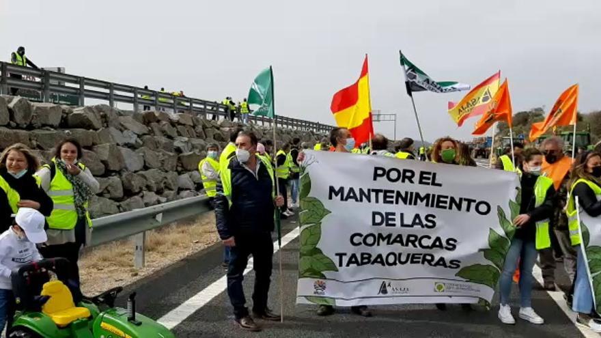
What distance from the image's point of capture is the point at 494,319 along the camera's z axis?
520cm

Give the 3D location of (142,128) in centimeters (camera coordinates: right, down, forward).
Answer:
(-451, -117, 1466)

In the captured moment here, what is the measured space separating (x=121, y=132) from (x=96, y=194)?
9.43 ft

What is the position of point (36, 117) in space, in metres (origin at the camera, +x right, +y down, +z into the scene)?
(-5.19, -1.02, 10.11)

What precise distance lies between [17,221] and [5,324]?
0.86 meters

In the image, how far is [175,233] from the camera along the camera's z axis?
9.48 m

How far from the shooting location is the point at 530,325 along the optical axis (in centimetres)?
500

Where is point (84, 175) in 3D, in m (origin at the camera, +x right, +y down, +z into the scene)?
(-2.19, 0.07, 5.20)

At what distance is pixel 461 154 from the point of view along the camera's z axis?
19.5 ft

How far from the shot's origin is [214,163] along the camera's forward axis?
28.5ft

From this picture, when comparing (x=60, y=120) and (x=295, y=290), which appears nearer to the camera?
(x=295, y=290)

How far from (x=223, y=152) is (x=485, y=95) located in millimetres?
4121

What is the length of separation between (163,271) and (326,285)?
2.62 metres

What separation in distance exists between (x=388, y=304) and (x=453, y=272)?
760 millimetres

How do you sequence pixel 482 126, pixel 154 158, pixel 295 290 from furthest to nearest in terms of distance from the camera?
pixel 154 158 → pixel 482 126 → pixel 295 290

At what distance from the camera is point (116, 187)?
11.8 meters

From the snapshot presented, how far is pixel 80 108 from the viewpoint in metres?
11.8

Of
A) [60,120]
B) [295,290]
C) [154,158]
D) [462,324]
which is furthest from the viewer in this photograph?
[154,158]

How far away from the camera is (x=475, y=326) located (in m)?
4.97

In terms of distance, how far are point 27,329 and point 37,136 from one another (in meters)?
7.14

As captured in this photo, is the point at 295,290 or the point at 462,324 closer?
the point at 462,324

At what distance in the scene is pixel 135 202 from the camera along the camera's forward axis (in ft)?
40.6

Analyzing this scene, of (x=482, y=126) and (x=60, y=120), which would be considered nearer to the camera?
(x=482, y=126)
